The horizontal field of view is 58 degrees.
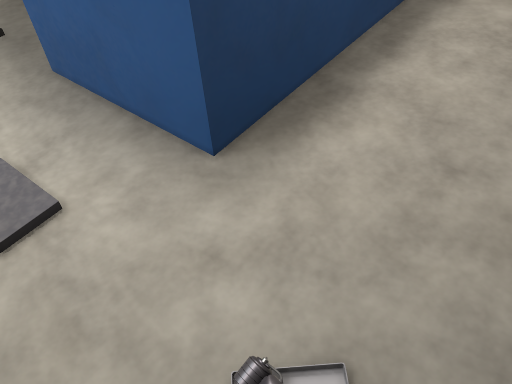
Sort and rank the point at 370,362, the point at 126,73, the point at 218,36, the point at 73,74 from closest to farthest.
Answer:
the point at 370,362 < the point at 218,36 < the point at 126,73 < the point at 73,74

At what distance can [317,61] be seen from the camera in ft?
8.520

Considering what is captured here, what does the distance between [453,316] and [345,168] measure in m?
0.793

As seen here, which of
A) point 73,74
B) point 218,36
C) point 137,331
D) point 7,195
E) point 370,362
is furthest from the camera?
point 73,74

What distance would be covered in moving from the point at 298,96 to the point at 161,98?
0.754 metres

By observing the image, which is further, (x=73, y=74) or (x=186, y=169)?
(x=73, y=74)

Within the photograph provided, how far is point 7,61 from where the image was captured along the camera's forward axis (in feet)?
9.554

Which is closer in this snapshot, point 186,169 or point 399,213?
point 399,213

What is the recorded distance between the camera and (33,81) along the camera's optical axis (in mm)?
2733

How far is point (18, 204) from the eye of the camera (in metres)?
1.966

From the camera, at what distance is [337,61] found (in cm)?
271.4

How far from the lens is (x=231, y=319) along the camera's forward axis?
5.253 ft

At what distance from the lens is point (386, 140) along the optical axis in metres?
2.207

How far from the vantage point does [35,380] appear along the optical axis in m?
1.488

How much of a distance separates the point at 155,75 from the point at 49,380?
1.309 metres

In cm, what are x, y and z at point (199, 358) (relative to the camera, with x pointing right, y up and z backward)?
(-18.6, -54.9, -151.1)

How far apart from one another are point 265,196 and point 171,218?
16.28 inches

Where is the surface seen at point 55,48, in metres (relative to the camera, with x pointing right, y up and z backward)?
(-1.132, 0.810, -2.585)

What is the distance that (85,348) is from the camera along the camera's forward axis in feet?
5.102

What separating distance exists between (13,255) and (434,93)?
2169 millimetres

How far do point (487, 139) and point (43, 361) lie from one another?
2088 mm

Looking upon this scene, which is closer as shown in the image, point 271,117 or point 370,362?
point 370,362

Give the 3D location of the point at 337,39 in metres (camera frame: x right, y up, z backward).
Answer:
(0.476, 0.891, -2.674)
